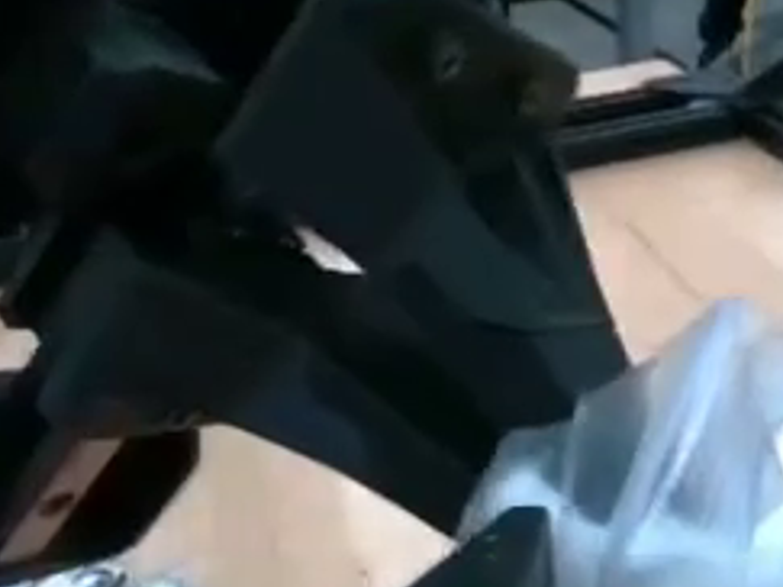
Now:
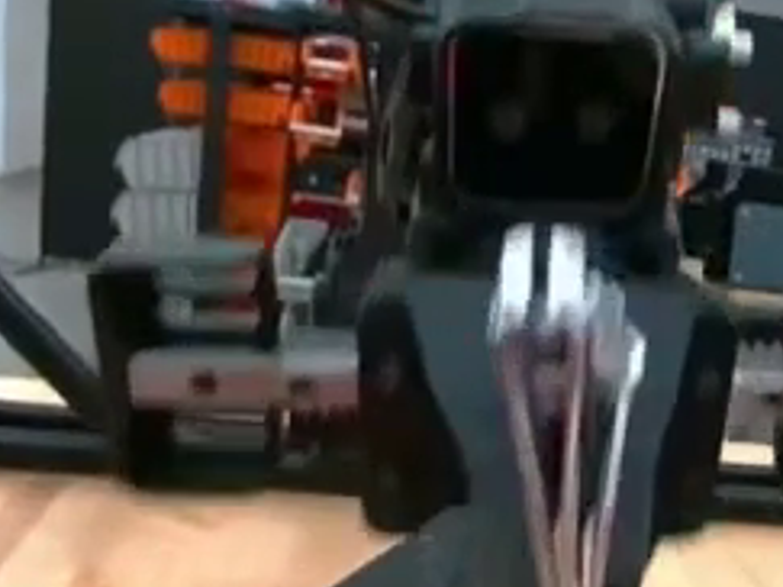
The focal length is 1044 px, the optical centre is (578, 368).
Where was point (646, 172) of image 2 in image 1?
moved
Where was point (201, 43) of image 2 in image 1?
out of view
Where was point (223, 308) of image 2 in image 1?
moved
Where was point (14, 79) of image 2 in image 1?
out of view
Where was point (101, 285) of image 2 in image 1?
moved
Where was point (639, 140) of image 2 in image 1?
moved
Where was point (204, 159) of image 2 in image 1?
out of view
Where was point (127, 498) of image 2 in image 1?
out of view
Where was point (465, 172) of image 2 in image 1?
moved
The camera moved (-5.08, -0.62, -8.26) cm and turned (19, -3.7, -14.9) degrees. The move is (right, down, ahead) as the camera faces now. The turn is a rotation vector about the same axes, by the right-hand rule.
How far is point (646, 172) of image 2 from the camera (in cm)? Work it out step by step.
In image 1: it moved, so can't triangulate
Depth by eye ≈ 22.8 cm
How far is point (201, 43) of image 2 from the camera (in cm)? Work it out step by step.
In image 1: out of view, so can't triangulate
Depth by eye ≈ 251.7 cm
